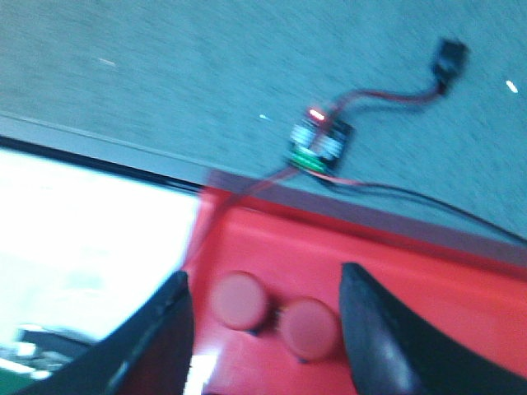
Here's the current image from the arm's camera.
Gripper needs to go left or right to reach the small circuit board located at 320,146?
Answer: right
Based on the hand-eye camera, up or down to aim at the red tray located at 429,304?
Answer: down
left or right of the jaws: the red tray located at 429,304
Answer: right
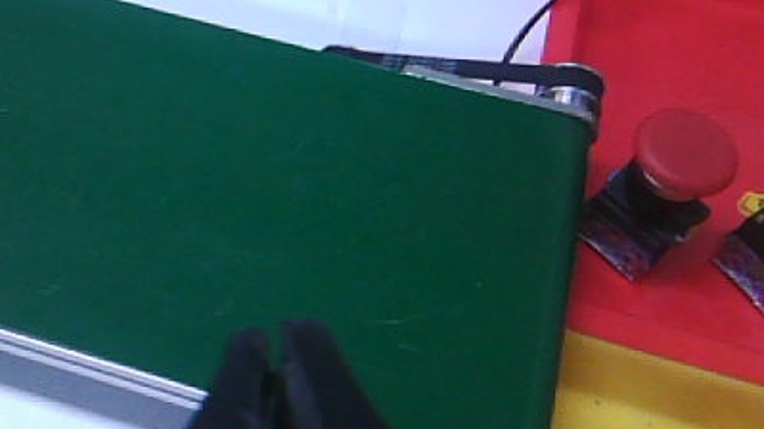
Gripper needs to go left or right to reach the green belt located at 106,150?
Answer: left
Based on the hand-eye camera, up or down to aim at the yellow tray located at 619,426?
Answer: down
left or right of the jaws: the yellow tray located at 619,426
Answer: right
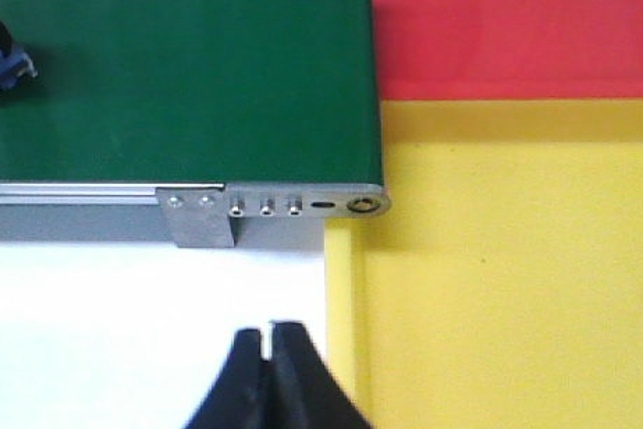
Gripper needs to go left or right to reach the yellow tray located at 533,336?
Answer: right
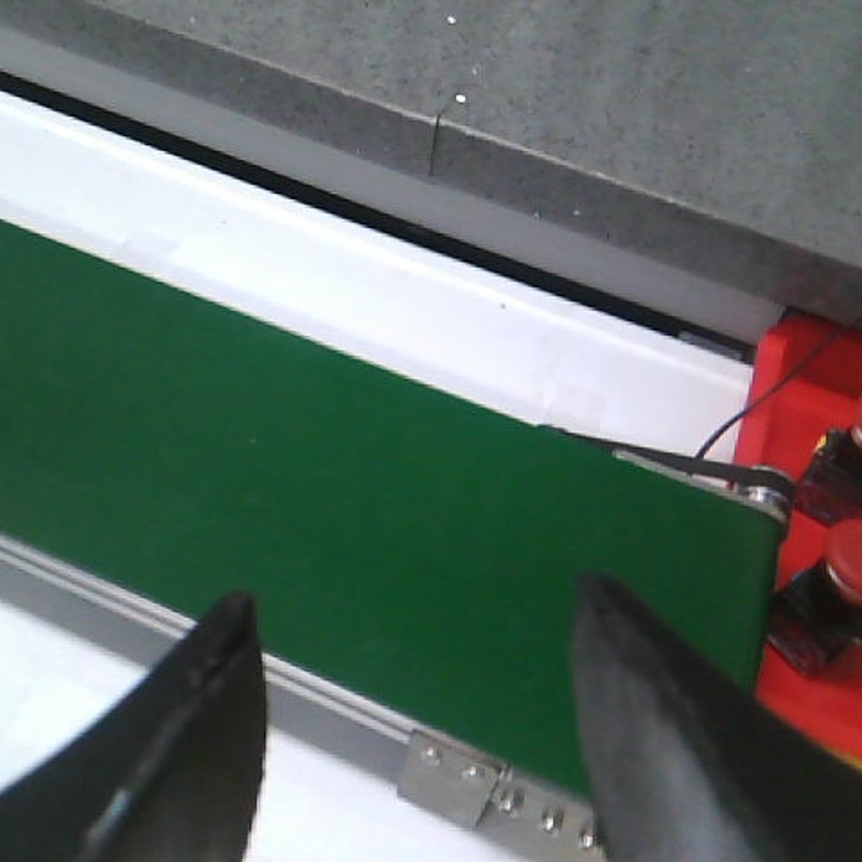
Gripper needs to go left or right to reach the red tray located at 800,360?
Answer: right
